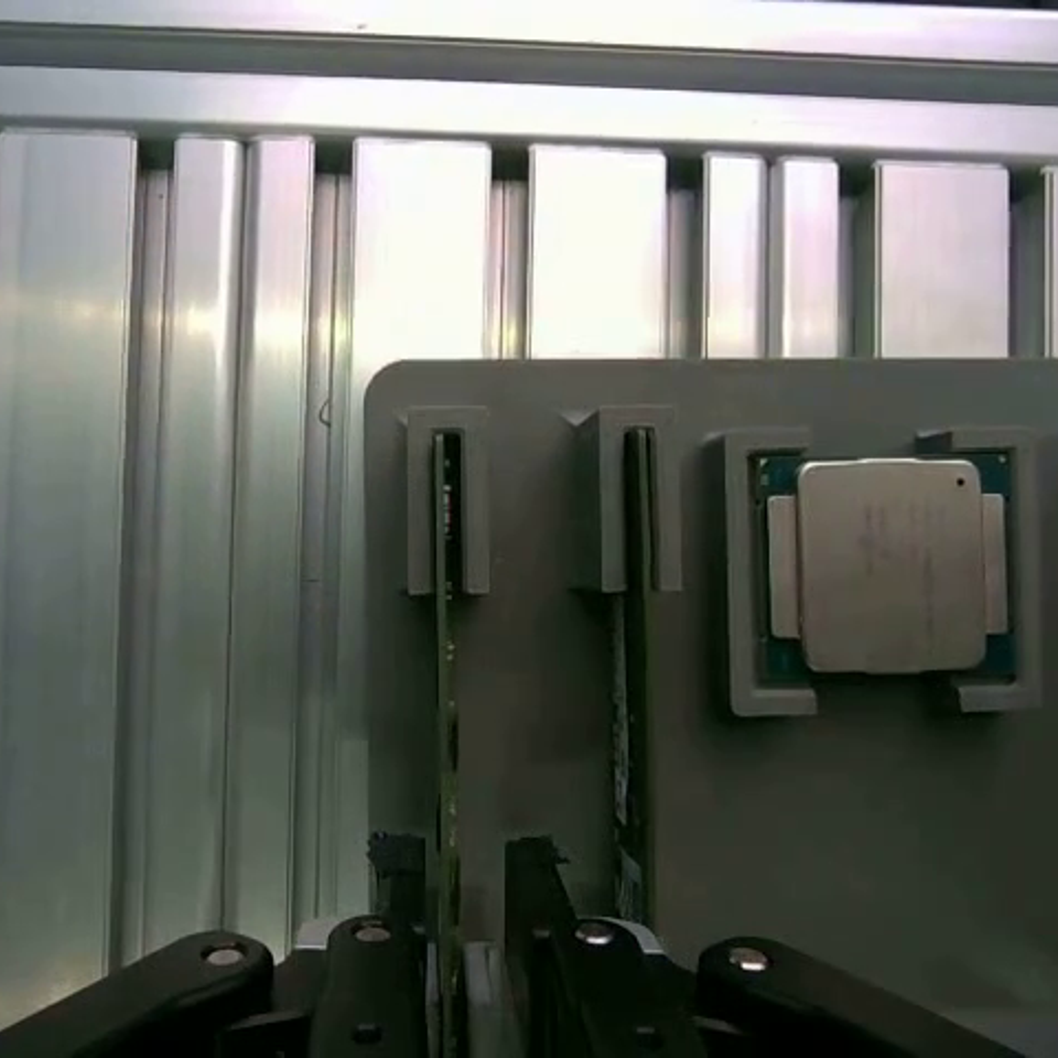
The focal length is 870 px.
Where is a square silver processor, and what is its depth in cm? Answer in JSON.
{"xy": [893, 600], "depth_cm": 17.3}
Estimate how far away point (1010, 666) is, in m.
0.176
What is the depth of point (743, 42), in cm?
19.7
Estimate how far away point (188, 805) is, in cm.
18.9
